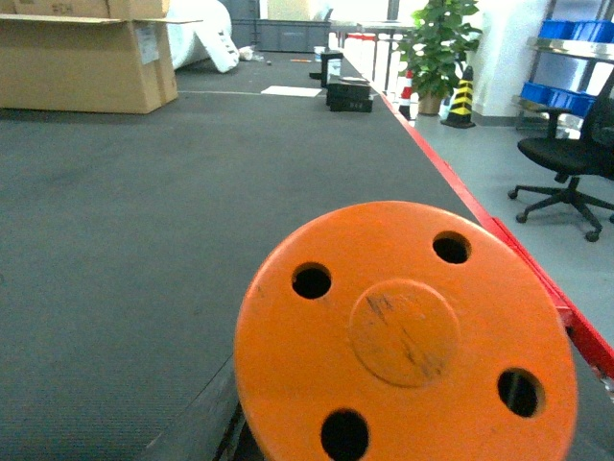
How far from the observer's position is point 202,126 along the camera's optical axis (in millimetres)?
1057

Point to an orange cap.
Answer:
[403,337]

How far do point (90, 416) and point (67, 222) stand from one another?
0.370 m

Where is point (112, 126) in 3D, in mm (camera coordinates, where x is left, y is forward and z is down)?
(541, 1030, -304)

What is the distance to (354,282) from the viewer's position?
0.077 meters

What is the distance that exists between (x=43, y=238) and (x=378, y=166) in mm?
617

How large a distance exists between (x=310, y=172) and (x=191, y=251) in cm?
35.1

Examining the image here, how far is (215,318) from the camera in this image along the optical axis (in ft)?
1.353

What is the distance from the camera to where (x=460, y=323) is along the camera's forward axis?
7.2 centimetres

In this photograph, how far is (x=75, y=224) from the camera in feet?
1.893

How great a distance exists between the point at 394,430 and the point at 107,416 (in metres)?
0.328

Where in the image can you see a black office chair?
(571, 158)

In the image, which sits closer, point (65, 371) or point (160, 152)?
point (65, 371)

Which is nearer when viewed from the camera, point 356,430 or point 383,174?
point 356,430

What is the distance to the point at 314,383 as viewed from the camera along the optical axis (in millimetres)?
71

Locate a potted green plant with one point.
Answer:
(436, 48)

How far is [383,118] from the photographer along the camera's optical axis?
1185mm

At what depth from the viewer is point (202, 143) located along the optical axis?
933mm

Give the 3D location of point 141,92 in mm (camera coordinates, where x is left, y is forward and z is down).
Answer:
(501, 1112, -426)

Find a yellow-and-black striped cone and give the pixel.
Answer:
(460, 100)
